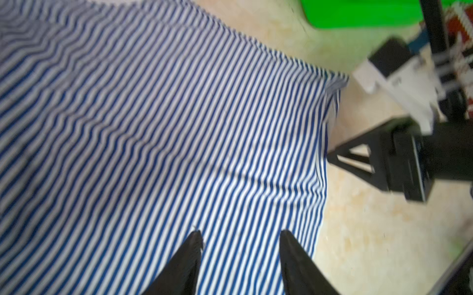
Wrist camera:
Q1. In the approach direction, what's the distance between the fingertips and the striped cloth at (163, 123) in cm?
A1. 14.7 cm

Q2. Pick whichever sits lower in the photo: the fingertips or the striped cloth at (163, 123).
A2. The fingertips

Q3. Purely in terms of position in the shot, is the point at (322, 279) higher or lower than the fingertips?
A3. Lower

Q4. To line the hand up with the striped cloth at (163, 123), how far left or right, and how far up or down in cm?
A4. Left: 9.7 cm; up: 1.5 cm

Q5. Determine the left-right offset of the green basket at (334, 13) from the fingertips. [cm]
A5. Right: 16.7 cm

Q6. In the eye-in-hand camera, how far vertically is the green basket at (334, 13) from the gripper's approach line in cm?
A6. Up: 15.0 cm

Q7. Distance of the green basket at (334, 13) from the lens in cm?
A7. 28.5 cm

